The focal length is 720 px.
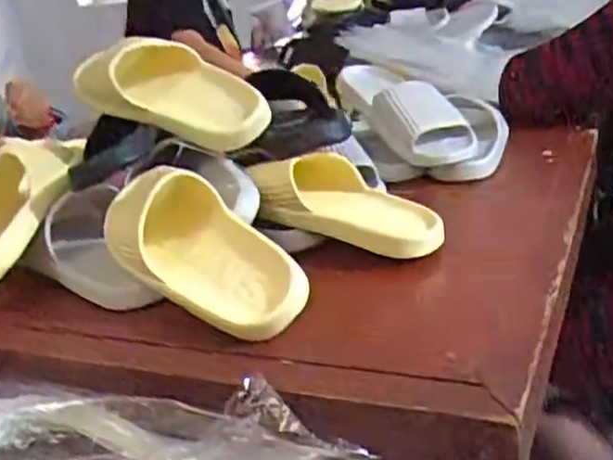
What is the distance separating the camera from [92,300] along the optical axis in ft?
2.198

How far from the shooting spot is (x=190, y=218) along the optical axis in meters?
0.626

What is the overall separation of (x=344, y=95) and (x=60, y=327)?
0.472m

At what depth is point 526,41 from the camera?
1526 millimetres

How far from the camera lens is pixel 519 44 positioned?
1.523m

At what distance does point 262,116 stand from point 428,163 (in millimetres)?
220

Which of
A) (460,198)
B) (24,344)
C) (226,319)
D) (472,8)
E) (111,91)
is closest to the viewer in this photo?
(226,319)

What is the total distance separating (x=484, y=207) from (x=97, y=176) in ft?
1.519

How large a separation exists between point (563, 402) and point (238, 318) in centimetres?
84.3

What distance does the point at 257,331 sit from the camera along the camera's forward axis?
0.567 metres

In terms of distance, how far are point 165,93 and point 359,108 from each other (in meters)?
0.287

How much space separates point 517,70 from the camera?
106.1cm

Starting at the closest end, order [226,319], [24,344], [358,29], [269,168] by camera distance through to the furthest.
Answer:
[226,319] < [24,344] < [269,168] < [358,29]

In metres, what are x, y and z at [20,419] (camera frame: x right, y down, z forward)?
(-0.227, 0.151, 0.582)

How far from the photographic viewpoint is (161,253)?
24.31 inches

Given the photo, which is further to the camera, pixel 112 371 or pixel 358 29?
pixel 358 29

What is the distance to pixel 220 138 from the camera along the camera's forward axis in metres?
0.738

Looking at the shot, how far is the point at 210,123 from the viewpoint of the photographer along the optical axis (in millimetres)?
737

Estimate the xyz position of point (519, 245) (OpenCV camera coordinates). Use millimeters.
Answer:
(285, 20, 944)

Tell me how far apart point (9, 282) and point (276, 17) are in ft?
4.014

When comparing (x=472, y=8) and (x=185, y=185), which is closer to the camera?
(x=185, y=185)

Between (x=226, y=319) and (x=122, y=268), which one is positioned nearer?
(x=226, y=319)

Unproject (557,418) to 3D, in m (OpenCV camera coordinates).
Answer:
(0.432, 0.325, 1.212)
